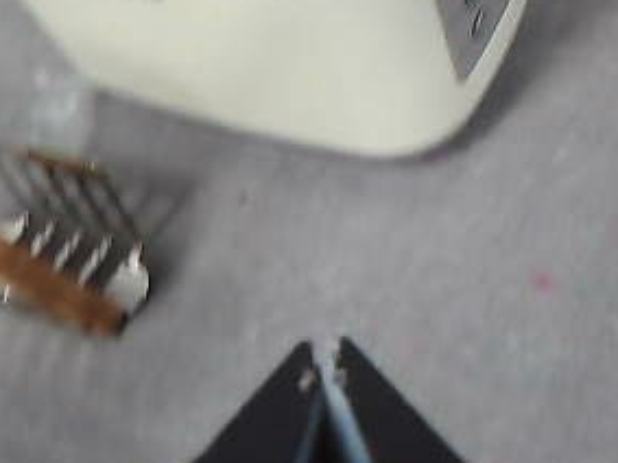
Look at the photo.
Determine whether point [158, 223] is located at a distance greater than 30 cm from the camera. yep
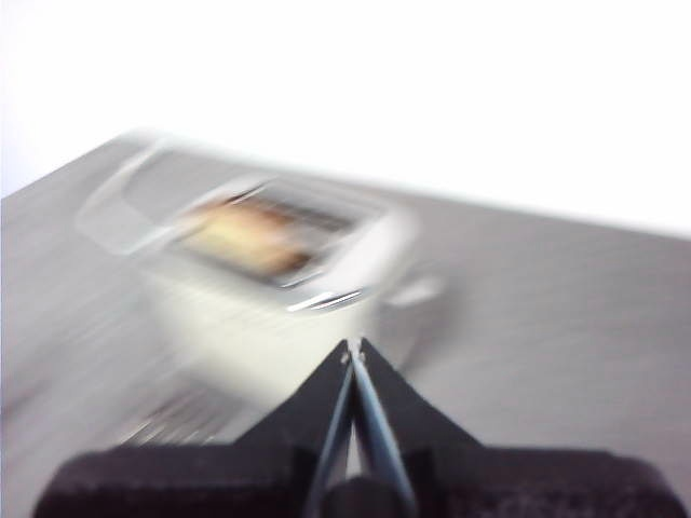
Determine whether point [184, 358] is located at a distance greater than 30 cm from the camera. yep
